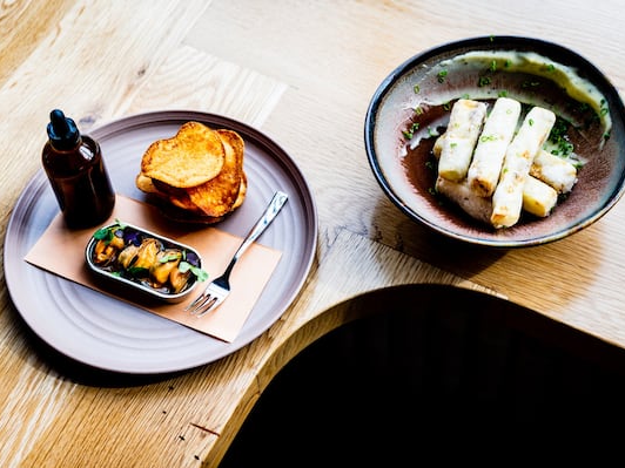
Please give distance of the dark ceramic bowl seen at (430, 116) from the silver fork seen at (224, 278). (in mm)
approx 243 mm
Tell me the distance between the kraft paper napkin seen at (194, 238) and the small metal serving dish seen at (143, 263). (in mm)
Close to 70 mm.
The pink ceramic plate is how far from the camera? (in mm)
Looks like 883 mm.
